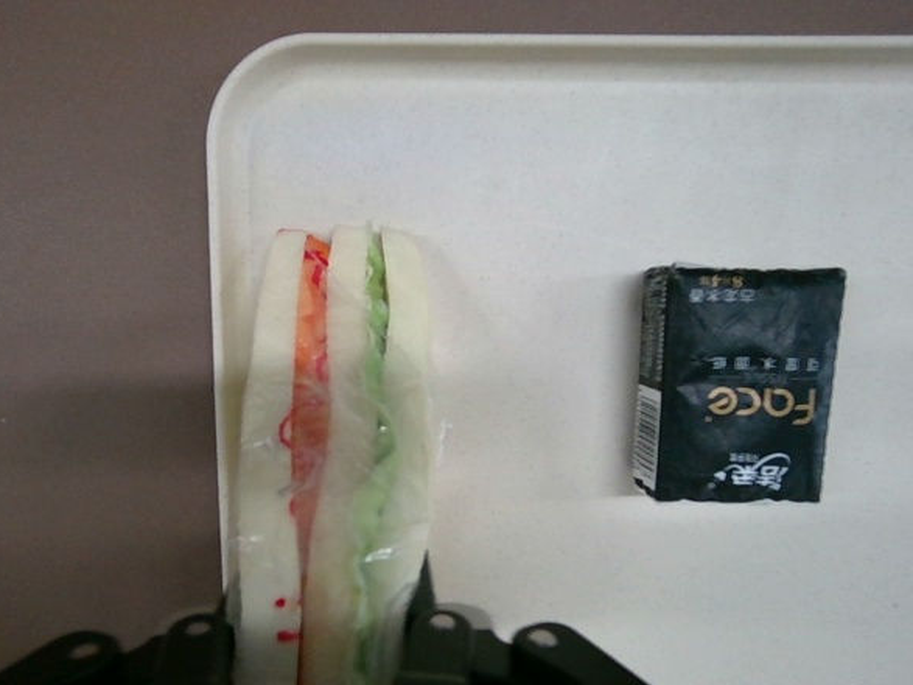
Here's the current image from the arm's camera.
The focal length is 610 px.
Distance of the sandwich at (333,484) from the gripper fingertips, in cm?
approx. 4.0 cm
